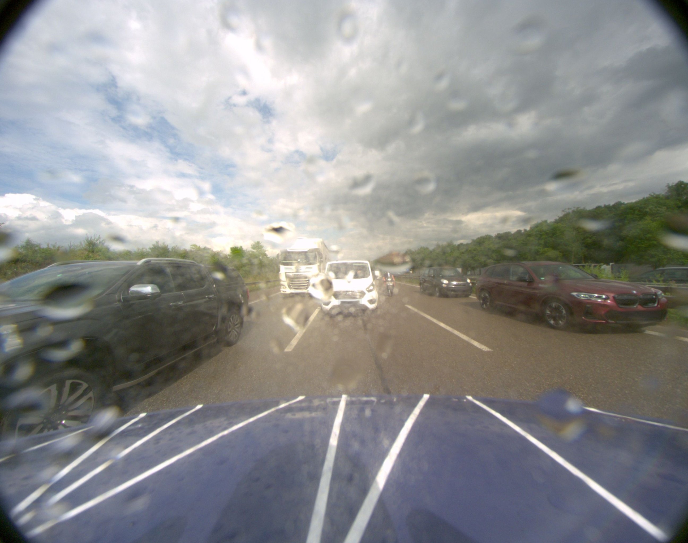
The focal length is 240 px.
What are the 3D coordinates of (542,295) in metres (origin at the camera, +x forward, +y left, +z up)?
(5.98, -4.88, -0.53)

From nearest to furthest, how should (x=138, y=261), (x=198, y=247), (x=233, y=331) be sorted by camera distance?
(x=233, y=331) < (x=138, y=261) < (x=198, y=247)

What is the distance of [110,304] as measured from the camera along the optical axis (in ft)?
8.92

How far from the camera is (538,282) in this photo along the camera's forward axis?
7.54 m

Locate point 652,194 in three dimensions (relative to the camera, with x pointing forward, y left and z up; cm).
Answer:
(6084, -7736, 2004)

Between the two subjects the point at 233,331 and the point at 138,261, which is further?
the point at 138,261

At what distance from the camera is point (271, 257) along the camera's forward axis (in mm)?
61007

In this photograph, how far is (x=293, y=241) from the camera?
611 inches

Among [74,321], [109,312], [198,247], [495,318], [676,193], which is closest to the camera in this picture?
[74,321]

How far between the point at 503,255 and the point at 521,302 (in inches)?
2456

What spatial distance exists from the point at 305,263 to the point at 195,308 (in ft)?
43.7

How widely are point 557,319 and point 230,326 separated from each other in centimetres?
740

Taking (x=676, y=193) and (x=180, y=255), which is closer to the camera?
(x=180, y=255)

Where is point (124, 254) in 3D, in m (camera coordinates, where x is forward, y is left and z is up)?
(20.29, 18.54, 1.61)

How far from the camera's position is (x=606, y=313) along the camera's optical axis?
484 centimetres

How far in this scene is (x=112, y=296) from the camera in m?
2.79

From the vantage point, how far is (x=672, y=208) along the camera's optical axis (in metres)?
51.0

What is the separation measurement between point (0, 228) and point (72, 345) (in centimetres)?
1849

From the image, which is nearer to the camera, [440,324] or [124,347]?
[124,347]

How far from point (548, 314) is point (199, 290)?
25.4 ft

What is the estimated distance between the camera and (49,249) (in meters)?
15.9

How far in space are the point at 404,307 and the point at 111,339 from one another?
9.69 meters

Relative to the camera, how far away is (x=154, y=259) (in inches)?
911
